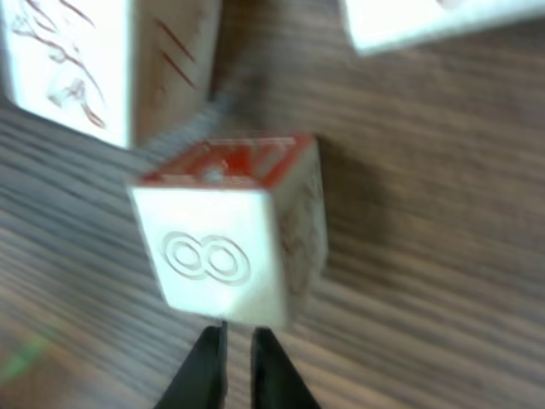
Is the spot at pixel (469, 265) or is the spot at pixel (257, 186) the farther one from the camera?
The spot at pixel (469, 265), it's more distant.
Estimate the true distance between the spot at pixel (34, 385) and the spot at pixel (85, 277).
Close to 117 mm.
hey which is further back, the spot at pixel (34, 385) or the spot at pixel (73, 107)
It would be the spot at pixel (34, 385).
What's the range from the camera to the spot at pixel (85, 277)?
Looks like 149 mm.
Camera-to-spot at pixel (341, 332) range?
Somewhere near 116 mm.
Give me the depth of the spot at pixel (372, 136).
I'd say 86 mm.
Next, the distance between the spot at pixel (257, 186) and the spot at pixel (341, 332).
64 mm
